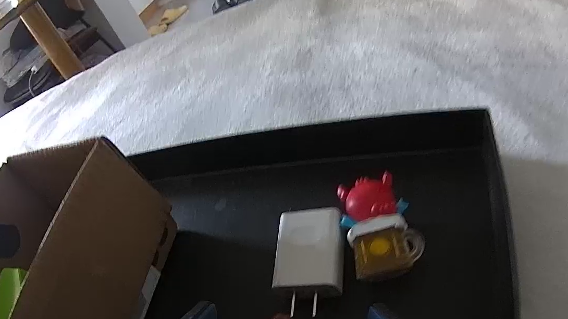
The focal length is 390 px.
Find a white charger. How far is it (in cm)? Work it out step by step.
Location: (310, 243)
Edge pixels: (275, 261), (342, 262)
Apparent size = √((342 - 275)² + (262 - 261)²) = 67 px
Physical size ≈ 3.8 cm
Distance from the camera = focal length · physical size / apparent size = 390 · 3.8 / 67 = 22.1 cm
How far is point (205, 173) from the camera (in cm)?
30.5
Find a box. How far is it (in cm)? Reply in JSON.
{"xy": [96, 229], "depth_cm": 20.4}
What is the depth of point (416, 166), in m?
0.237
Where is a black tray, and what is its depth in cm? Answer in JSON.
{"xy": [229, 189], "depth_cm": 28.6}
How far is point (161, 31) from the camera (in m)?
2.108
